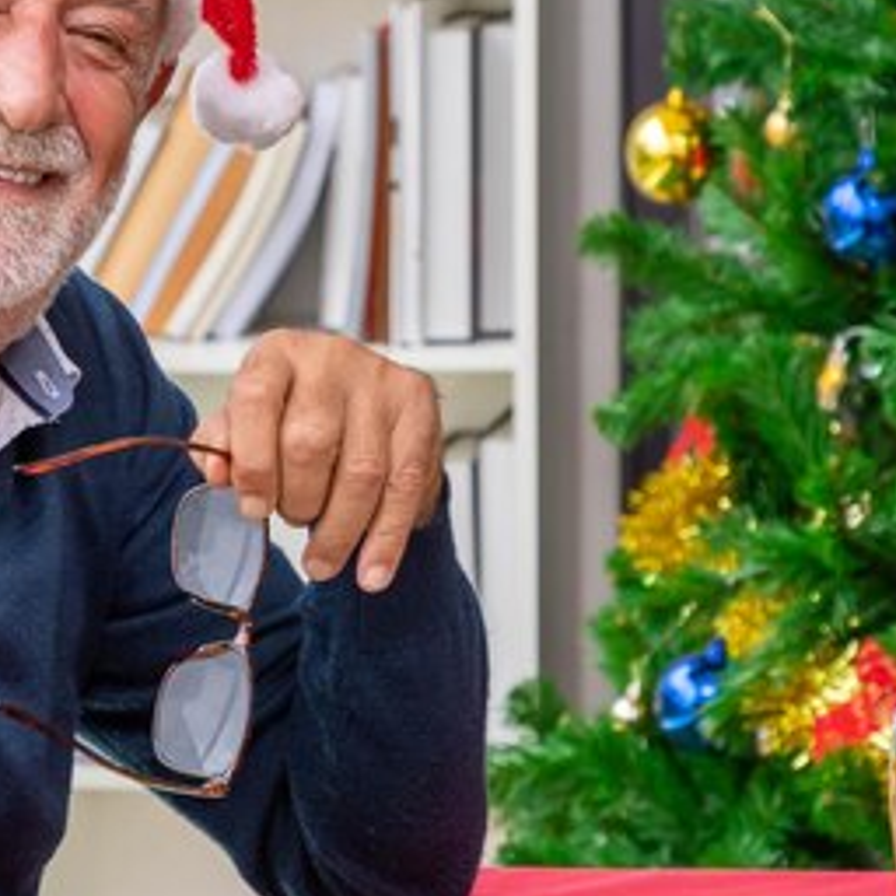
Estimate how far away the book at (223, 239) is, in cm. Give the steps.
Opposite edges: (302, 122), (178, 340)
Actual span: about 23.3 cm
Span in the image = sqrt((302 - 178)^2 + (340 - 122)^2) = 251 px
Focal length: about 3270 px
Depth = focal length * actual span / span in the image = 3270 * 23.3 / 251 = 303.5 cm
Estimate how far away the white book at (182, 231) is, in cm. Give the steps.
Opposite edges: (225, 145), (137, 318)
Actual span: about 18.1 cm
Span in the image = sqrt((225 - 137)^2 + (318 - 145)^2) = 194 px
Depth = focal length * actual span / span in the image = 3270 * 18.1 / 194 = 305.1 cm
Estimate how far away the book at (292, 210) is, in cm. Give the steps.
Opposite edges: (352, 74), (233, 340)
Actual span: about 27.2 cm
Span in the image = sqrt((352 - 233)^2 + (340 - 74)^2) = 291 px
Depth = focal length * actual span / span in the image = 3270 * 27.2 / 291 = 305.6 cm
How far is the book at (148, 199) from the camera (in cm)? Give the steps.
Opposite edges: (191, 107), (107, 288)
Actual span: about 18.6 cm
Span in the image = sqrt((191 - 107)^2 + (288 - 107)^2) = 200 px
Depth = focal length * actual span / span in the image = 3270 * 18.6 / 200 = 304.1 cm
